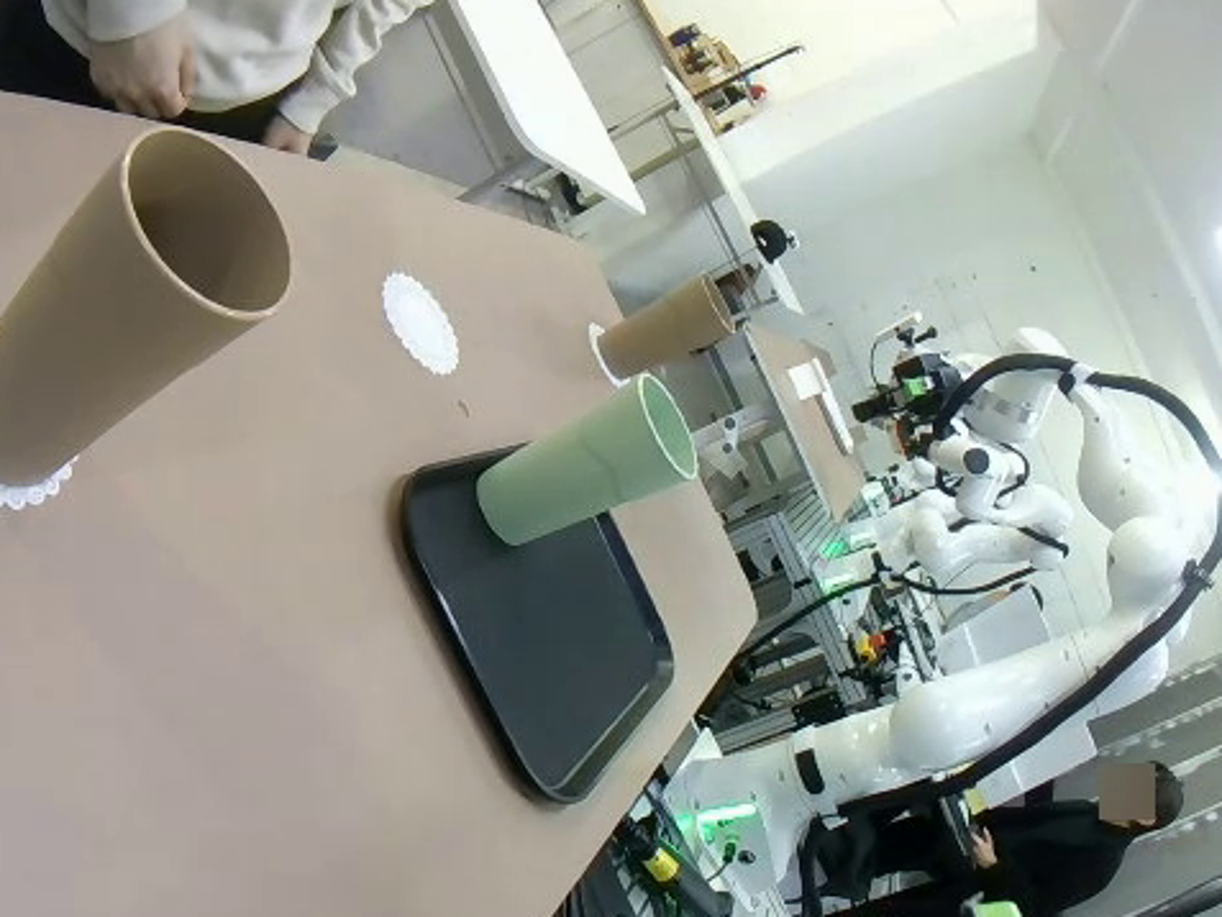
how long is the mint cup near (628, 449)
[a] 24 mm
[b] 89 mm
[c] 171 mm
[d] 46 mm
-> c
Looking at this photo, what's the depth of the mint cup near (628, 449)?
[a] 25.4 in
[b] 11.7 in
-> a
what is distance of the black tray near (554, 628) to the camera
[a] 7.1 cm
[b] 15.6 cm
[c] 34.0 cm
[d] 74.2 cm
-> d
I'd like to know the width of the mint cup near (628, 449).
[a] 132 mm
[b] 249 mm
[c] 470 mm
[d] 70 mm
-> d
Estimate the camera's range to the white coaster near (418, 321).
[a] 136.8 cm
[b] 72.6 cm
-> b
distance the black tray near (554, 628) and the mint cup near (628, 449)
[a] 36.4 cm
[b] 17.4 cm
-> b
